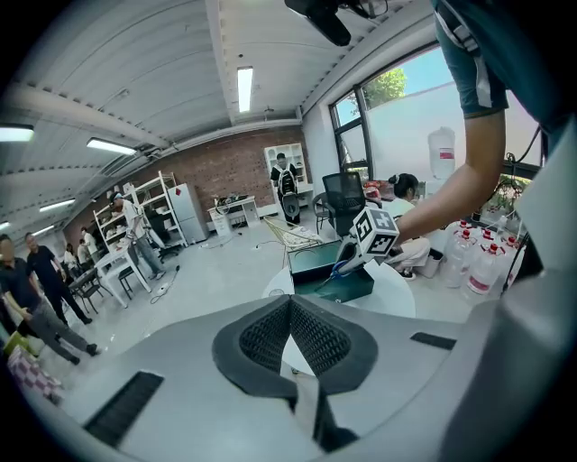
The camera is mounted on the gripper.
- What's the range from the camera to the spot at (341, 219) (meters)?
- Maybe 1.6 m.
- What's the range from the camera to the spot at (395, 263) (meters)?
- Maybe 1.3 m.
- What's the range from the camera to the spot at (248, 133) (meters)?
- Maybe 3.6 m.
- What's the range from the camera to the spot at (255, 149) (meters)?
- Maybe 3.8 m.
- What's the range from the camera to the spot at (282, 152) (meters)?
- Maybe 3.8 m.
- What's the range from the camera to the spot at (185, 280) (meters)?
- Maybe 1.9 m.
